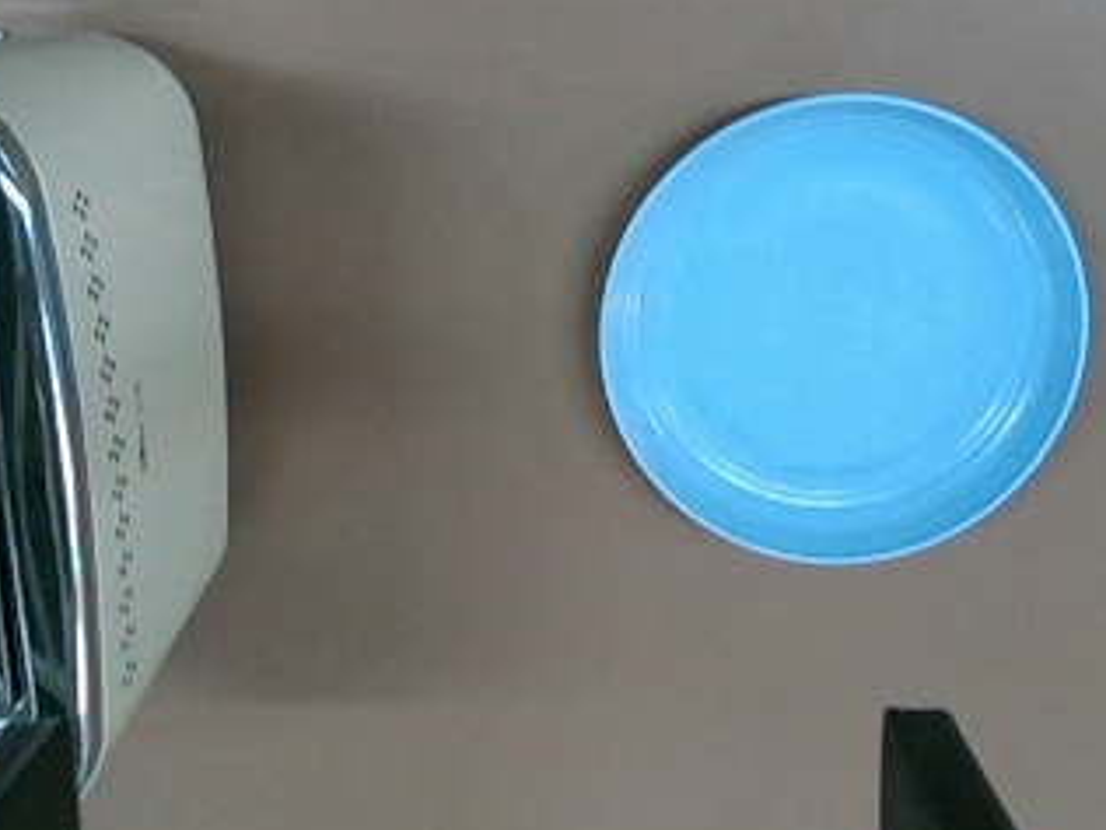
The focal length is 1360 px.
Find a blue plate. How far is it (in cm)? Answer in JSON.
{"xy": [848, 313], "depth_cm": 56.7}
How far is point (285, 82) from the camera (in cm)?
55.4
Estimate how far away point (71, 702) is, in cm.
41.6
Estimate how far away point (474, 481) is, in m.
0.590
